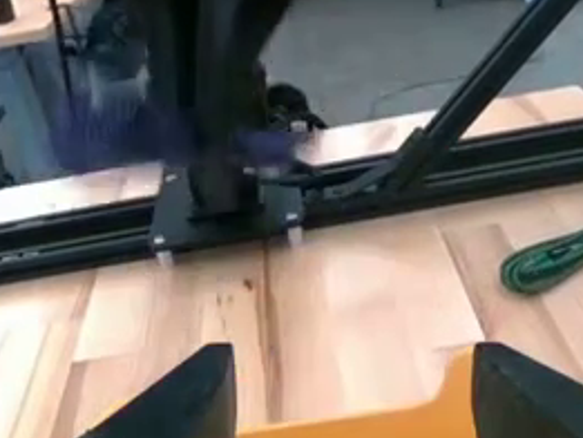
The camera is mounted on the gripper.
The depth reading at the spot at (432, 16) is 354.7 centimeters.
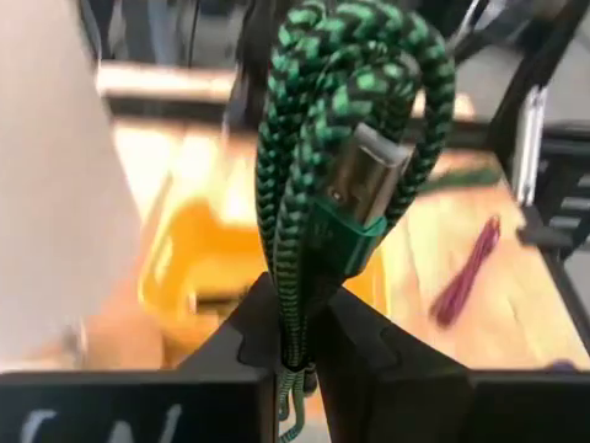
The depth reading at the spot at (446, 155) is 62.6 centimeters.
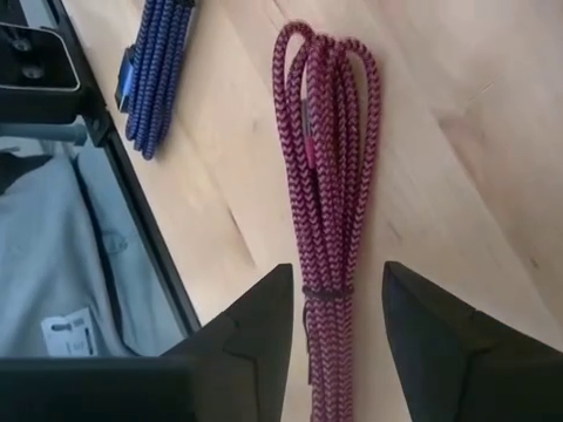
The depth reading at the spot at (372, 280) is 12.7 centimeters.
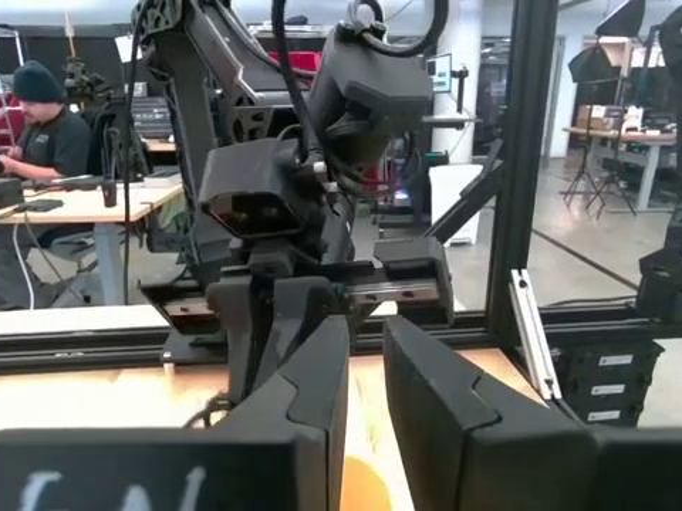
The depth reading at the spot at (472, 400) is 6.7 centimeters.
